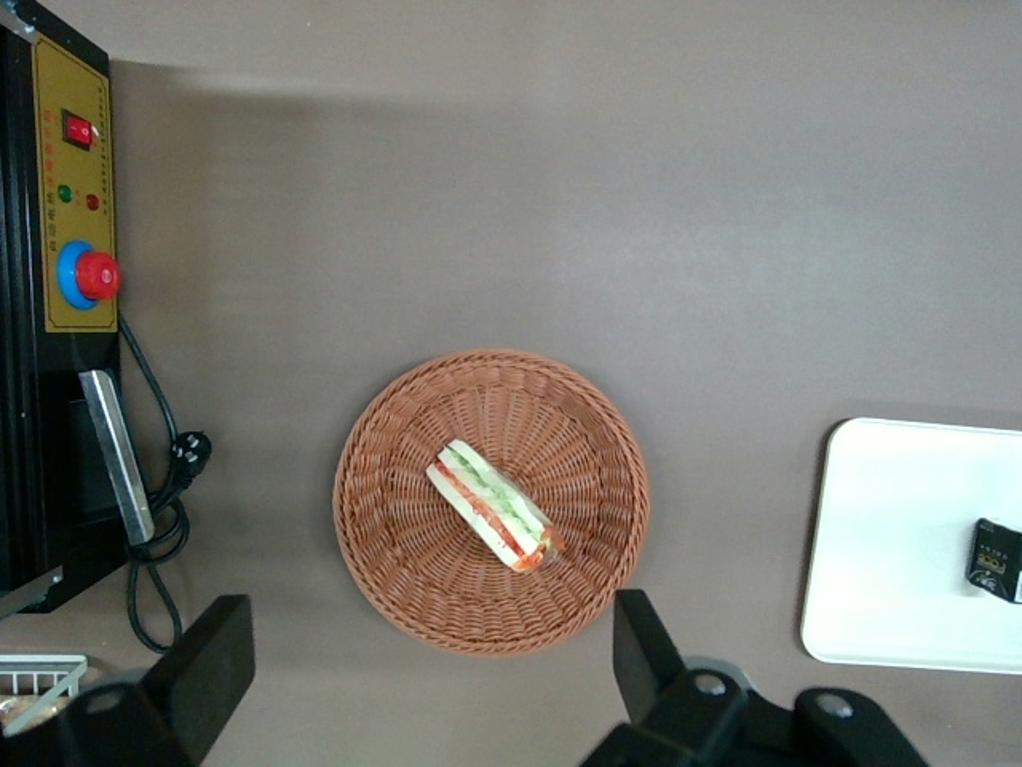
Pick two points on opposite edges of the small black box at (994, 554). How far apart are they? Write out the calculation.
Real size ≈ 7.3 cm
Edge pixels: (994, 523), (994, 595)
Size in pixels = 595 − 523 = 72 px
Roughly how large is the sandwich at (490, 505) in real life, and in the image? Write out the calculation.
Real size ≈ 14.5 cm
Edge pixels: (439, 453), (547, 562)
Size in pixels = √((547 − 439)² + (562 − 453)²) = 153 px
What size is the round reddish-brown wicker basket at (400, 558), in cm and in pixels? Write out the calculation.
Real size ≈ 29.5 cm
Edge pixels: (332, 502), (649, 502)
Size in pixels = 649 − 332 = 317 px
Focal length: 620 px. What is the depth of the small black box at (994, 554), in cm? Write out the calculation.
Distance = focal length × real size ÷ size in pixels = 620 × 7.3 ÷ 72 = 62.9 cm
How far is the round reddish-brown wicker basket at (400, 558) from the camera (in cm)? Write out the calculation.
Distance = focal length × real size ÷ size in pixels = 620 × 29.5 ÷ 317 = 57.7 cm
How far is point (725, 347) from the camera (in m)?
0.63
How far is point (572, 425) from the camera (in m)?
0.61
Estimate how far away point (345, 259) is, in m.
0.60
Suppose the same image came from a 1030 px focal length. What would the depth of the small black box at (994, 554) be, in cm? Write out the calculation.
Distance = focal length × real size ÷ size in pixels = 1030 × 7.3 ÷ 72 = 104.4 cm
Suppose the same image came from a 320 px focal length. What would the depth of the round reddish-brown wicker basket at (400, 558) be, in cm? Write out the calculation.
Distance = focal length × real size ÷ size in pixels = 320 × 29.5 ÷ 317 = 29.8 cm
